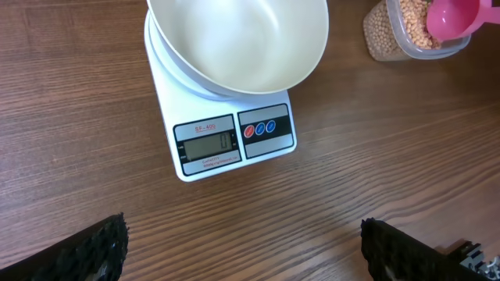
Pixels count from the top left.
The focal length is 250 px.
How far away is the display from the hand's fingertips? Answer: 18.7 cm.
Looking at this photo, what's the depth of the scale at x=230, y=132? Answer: 28.5 cm.
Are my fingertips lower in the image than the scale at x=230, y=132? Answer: Yes.
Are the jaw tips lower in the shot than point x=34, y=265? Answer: No.
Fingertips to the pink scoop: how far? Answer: 40.0 cm.
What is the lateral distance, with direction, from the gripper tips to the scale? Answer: Left 2.3 cm.
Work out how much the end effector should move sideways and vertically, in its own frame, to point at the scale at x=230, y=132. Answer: Left 2.3 cm; down 4.5 cm.
